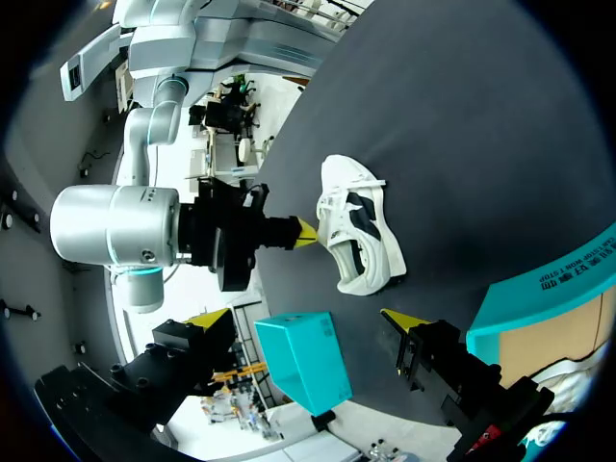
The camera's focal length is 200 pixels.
Is it the case that the surface at (213, 232) is closer to the camera than the surface at (309, 342)? (Y/N) Y
Of the surface at (218, 400) and the surface at (365, 274), which has the smaller depth? surface at (365, 274)
If I'm looking through this camera, how far away is the surface at (197, 283), in centimeters? 276.0
Please report the distance between the lens and the surface at (199, 149). Give it in centimeters. 352.7
What's the camera's distance to the surface at (165, 133), in centimeters? 43.0
In the actual world, the surface at (213, 232) is how far from the surface at (218, 400), in centimeters? 349.2
